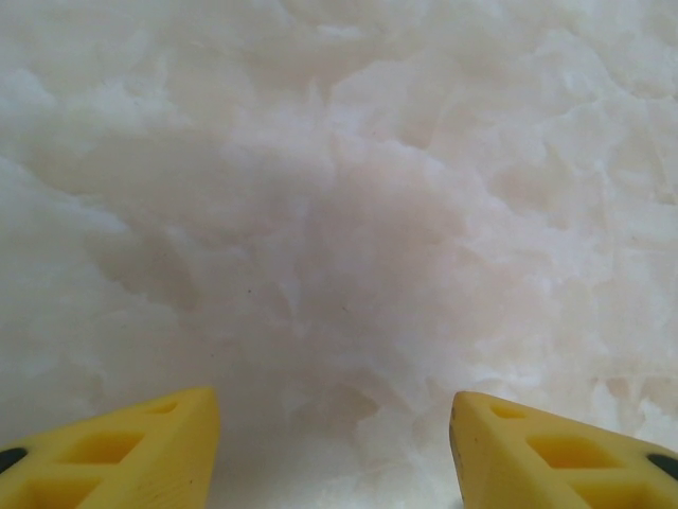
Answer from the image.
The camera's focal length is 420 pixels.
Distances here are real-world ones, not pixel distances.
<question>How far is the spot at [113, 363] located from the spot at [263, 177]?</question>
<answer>About 5.9 centimetres.</answer>
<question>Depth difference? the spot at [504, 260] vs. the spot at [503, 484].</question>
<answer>Roughly 6.7 centimetres.</answer>
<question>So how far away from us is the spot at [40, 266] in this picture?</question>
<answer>I'd estimate 9.5 centimetres.</answer>
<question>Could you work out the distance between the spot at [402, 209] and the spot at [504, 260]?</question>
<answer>I get 3.9 centimetres.</answer>
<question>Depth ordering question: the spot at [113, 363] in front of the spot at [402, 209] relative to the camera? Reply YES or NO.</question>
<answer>YES</answer>
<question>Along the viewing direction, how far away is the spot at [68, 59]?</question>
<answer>I'd say 10.1 centimetres.</answer>
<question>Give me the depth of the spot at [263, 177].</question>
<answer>About 11.2 centimetres from the camera.</answer>
